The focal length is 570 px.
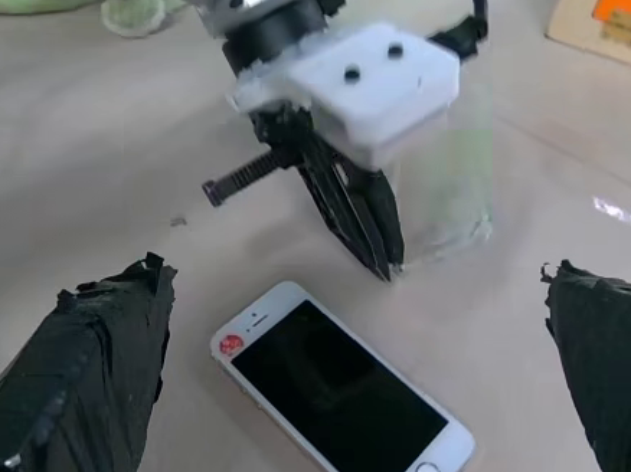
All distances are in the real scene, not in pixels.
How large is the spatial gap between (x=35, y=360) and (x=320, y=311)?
211 mm

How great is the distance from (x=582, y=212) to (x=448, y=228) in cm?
8.2

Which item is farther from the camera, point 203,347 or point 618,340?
point 203,347

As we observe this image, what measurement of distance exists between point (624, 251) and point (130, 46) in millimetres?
361

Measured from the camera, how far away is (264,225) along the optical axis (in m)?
0.31

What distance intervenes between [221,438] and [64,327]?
183 millimetres

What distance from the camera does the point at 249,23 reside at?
22.6 cm

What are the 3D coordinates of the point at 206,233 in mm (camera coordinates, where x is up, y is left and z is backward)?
(1, 59, -308)

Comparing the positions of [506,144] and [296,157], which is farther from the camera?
[506,144]

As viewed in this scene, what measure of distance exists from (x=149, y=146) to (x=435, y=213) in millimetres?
179

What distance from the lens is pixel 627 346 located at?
78mm

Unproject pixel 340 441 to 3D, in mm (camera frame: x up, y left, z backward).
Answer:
(-84, -10, -230)

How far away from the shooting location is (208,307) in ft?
0.91

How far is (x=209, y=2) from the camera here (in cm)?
22.0

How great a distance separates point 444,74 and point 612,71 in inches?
11.69

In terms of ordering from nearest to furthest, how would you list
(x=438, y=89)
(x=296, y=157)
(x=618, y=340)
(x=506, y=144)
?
(x=618, y=340)
(x=438, y=89)
(x=296, y=157)
(x=506, y=144)

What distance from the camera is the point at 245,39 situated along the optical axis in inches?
9.04

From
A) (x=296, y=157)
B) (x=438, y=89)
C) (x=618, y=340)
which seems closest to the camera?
(x=618, y=340)

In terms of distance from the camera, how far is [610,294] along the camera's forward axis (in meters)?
0.08

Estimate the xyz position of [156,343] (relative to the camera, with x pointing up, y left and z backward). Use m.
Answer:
(-0.018, 0.026, -0.094)

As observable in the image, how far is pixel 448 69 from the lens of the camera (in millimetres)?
190

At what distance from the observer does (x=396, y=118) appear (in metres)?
0.19
